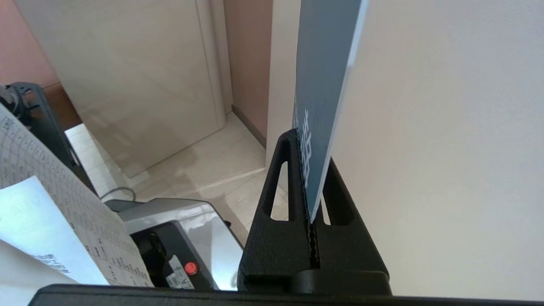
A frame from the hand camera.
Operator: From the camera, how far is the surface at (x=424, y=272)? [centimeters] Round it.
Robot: approximately 59 centimeters
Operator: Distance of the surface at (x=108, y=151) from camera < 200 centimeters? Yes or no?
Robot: yes
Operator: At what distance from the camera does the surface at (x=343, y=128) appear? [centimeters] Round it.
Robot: approximately 54 centimeters
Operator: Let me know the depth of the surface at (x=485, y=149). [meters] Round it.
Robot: approximately 0.34 meters
